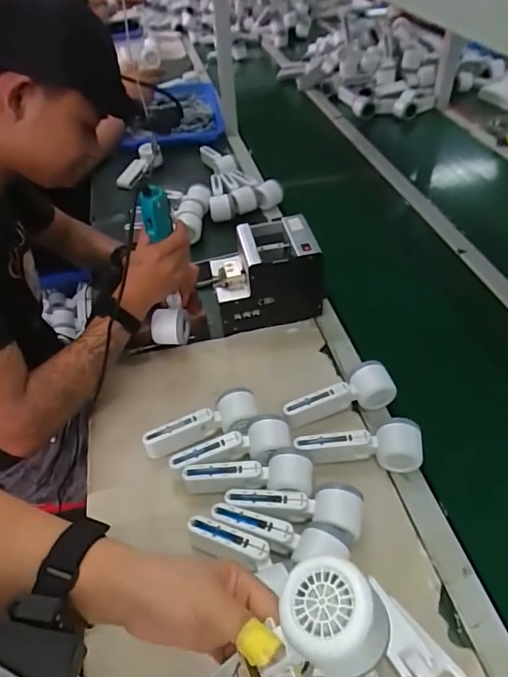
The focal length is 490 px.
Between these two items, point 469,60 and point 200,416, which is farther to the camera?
point 469,60

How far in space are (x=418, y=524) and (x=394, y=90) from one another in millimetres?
1253

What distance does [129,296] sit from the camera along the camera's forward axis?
719mm

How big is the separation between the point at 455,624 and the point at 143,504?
390 millimetres

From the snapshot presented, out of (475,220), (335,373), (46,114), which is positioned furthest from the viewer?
(475,220)

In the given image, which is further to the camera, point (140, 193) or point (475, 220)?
point (475, 220)

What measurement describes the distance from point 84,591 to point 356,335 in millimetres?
938

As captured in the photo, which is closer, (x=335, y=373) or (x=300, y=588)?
(x=300, y=588)

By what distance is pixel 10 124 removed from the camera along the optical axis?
588 mm

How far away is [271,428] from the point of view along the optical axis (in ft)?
2.152

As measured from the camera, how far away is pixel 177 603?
1.013ft

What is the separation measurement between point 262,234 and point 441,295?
0.459 meters

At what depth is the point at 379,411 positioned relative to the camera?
710mm

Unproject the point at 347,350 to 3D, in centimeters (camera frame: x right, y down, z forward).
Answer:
(16.1, 2.0, 83.2)

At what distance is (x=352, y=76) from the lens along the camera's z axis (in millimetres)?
1390

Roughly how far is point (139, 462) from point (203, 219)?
0.574 m

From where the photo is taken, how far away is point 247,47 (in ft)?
5.371

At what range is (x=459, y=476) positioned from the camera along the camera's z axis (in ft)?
1.969

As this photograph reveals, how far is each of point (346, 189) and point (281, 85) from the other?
86.7cm

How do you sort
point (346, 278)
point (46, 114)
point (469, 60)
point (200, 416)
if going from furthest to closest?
point (469, 60) → point (346, 278) → point (200, 416) → point (46, 114)

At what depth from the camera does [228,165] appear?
3.843ft

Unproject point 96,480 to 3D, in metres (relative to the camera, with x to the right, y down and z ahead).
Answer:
(-0.219, 0.198, 0.675)

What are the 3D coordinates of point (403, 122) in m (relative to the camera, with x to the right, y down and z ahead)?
(0.416, -0.603, 1.350)
